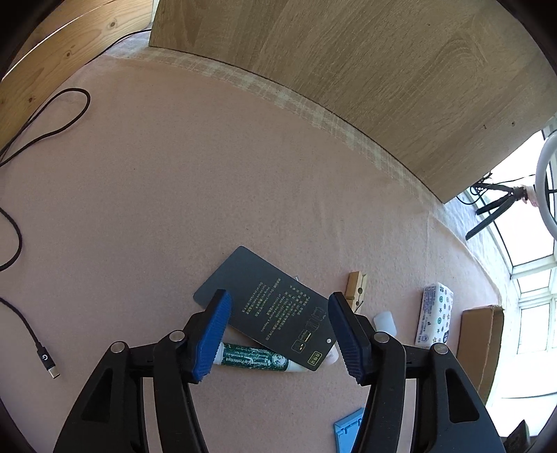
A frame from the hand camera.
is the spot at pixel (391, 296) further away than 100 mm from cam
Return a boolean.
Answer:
True
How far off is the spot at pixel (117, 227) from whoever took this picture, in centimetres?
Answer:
12.1 cm.
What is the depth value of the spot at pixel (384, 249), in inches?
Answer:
8.2 in.
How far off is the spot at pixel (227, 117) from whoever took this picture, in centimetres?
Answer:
17.9 cm.
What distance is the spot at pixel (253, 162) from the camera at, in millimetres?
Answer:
175 mm.
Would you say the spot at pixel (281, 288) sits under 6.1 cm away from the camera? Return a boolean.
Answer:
False
